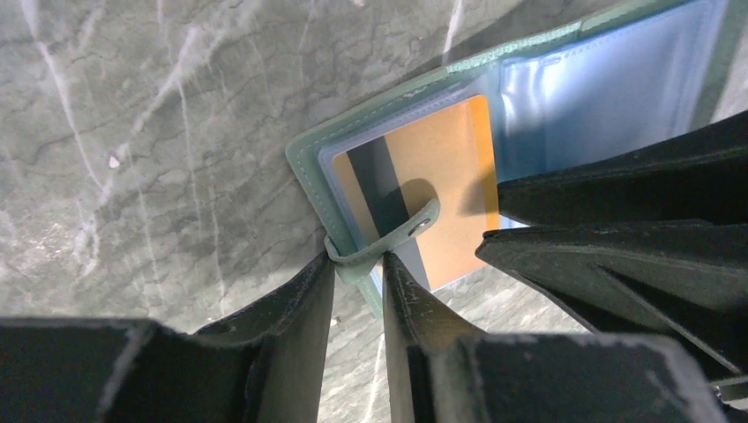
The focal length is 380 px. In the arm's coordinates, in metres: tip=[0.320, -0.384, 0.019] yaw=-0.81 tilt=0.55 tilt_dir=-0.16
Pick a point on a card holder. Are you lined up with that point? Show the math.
Card holder: pixel (590, 85)
Spot straight below the gripper: (357, 258)
Error right in the picture ≈ 0.094 m
Error up in the picture ≈ 0.060 m
Picture right, in the arm's axes = (cos(yaw), sin(yaw)) = (cos(-0.81), sin(-0.81)) = (0.689, -0.724)
Picture up, in the arm's axes = (-sin(yaw), cos(yaw)) = (0.724, 0.689)
Move = error right × picture right + error up × picture up = 0.094 × (0.689, -0.724) + 0.060 × (0.724, 0.689) = (0.108, -0.027) m
Target = tip + move = (0.320, -0.384) + (0.108, -0.027) = (0.428, -0.411) m
Distance to move = √(0.108² + (-0.027)²) = 0.111 m
Lined up (within 0.02 m)? 0.111 ≥ 0.02, so no
